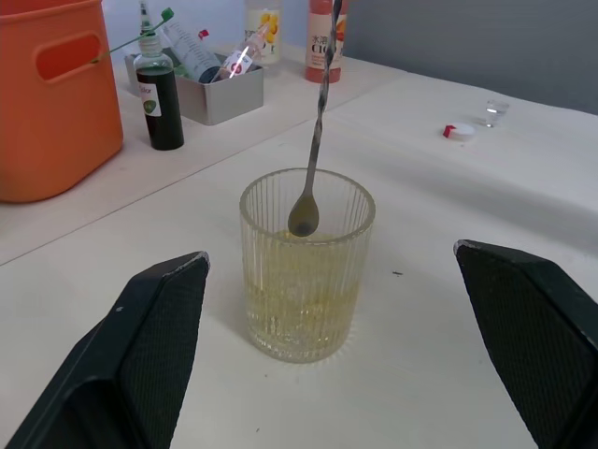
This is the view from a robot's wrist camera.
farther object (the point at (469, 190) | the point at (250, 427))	the point at (469, 190)
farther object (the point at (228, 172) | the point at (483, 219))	the point at (228, 172)
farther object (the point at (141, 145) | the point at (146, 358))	the point at (141, 145)
